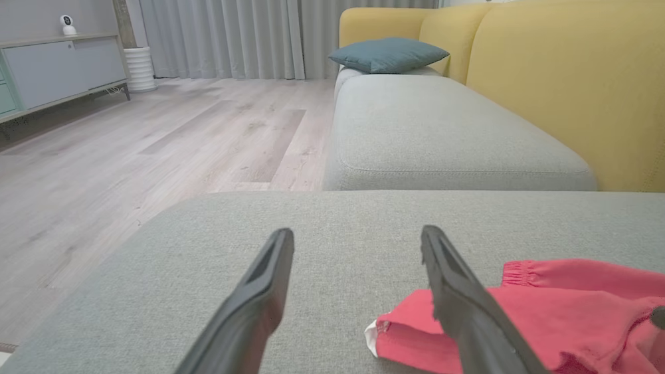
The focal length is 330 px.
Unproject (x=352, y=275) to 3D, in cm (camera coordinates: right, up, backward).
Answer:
(1.9, -8.2, -29.5)

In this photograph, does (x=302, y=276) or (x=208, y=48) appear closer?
(x=302, y=276)

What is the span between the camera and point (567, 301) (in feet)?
0.56

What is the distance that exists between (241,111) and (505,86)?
1783 millimetres

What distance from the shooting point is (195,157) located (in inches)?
63.22

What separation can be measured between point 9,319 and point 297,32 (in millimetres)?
3354

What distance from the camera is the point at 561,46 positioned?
82.4cm

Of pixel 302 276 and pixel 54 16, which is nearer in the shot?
pixel 302 276

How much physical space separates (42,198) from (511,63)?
5.837 feet

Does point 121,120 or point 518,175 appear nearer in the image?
point 518,175

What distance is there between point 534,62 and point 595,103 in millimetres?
327

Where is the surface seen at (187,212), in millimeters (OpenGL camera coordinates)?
(-192, -34, -442)

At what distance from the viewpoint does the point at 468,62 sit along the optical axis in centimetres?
153.9

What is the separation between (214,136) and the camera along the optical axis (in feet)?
6.18

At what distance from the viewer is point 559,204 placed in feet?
1.32

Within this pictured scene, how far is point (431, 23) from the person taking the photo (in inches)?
87.47

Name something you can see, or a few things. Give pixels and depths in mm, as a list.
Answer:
- yellow backrest [627, 89]: 599 mm
- teal pillow [388, 54]: 1627 mm

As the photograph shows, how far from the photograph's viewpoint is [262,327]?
0.254ft
